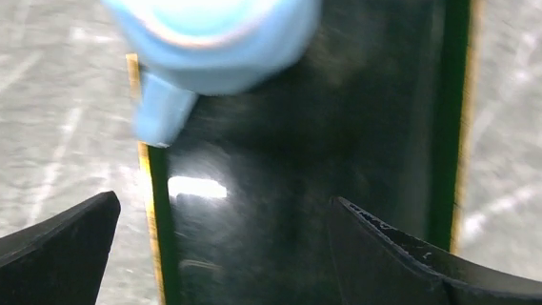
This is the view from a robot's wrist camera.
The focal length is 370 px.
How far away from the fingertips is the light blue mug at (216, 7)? about 75 mm
